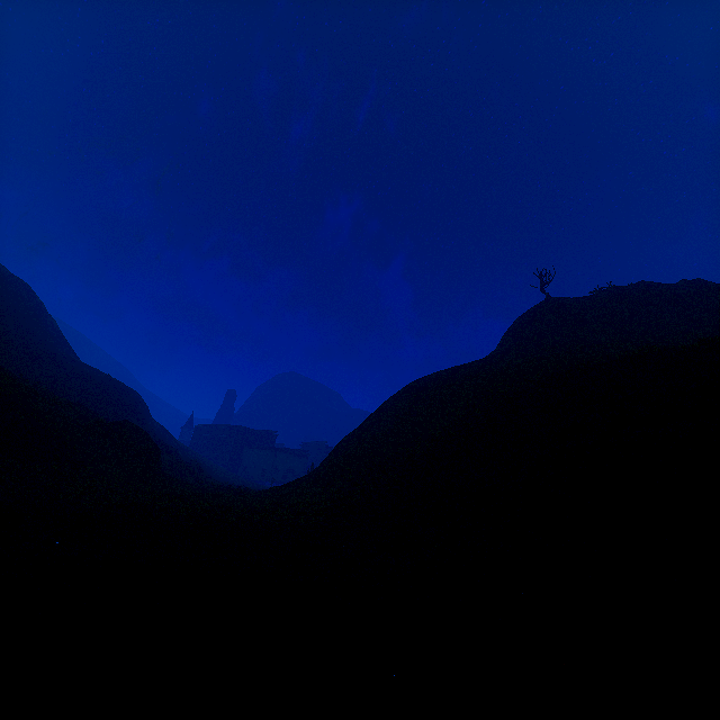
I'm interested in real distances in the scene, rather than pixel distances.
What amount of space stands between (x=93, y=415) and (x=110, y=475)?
44.5ft

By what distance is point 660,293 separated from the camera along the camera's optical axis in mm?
29406

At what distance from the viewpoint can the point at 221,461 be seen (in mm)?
78000

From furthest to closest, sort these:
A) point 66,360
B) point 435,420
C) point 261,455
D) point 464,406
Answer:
point 261,455 > point 66,360 > point 435,420 > point 464,406

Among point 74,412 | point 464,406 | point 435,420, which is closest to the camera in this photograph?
point 464,406

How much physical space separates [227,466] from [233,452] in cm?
296

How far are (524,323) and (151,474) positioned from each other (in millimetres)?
31560

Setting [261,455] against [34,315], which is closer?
[34,315]

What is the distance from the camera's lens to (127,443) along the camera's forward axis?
2225 cm

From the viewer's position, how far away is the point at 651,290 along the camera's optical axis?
30.1m

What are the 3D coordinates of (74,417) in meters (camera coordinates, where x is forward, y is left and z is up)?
(21.33, 16.90, -3.43)

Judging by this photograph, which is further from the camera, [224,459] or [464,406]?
[224,459]

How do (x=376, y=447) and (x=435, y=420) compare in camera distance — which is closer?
(x=435, y=420)

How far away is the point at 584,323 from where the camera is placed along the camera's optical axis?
93.7ft

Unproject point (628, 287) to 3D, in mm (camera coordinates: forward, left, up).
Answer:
(31188, -23244, 6286)

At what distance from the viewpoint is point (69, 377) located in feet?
122

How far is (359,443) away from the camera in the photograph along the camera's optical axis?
23797 millimetres

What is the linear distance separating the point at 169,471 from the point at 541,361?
95.6 feet

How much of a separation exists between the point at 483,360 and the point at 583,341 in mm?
6975

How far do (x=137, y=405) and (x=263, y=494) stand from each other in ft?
101

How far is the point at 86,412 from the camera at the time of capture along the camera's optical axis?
86.7 feet

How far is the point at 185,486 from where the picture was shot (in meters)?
23.3

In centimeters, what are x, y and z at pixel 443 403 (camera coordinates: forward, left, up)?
(2114, -492, -254)
